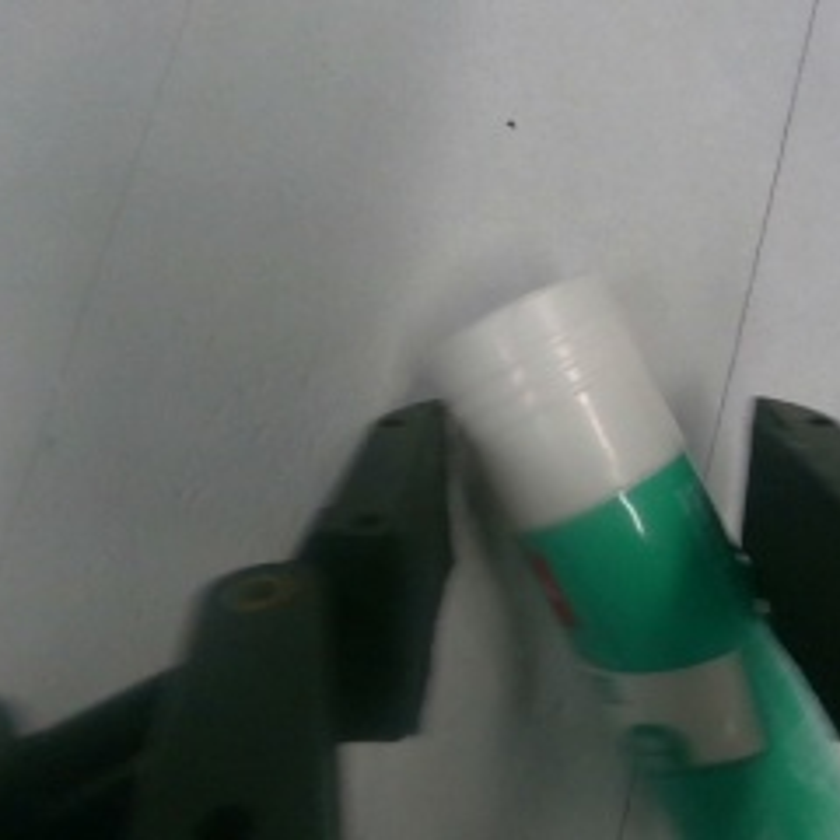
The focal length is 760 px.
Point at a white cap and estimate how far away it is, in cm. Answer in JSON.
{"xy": [540, 376], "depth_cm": 8.8}
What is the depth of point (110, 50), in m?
0.105
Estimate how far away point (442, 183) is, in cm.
11.2
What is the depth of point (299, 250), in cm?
10.8
